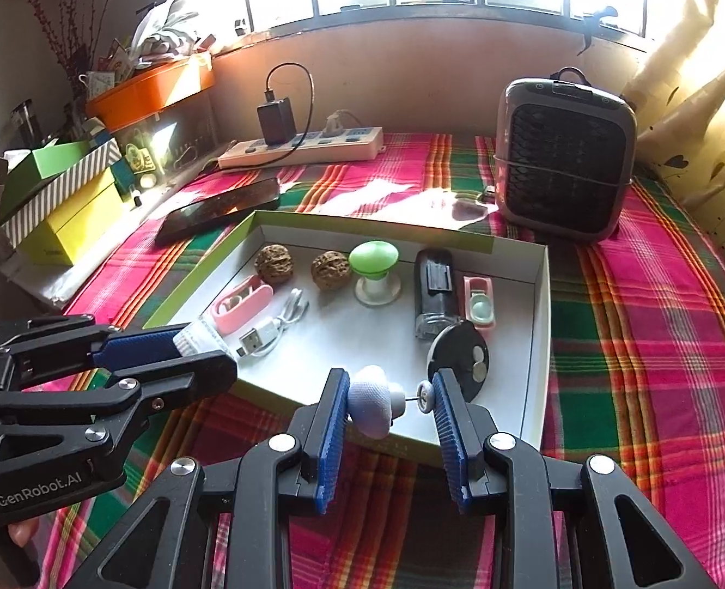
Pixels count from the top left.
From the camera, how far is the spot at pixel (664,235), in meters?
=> Around 0.245 m.
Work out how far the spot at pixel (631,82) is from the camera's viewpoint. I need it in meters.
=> Around 0.285 m.
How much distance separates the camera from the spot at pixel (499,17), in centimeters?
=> Around 34.2 cm.
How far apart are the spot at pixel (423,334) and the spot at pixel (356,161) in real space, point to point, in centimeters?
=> Around 30.8 cm.
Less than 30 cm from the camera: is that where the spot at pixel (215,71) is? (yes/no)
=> No.
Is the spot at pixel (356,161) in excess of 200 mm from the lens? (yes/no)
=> Yes.
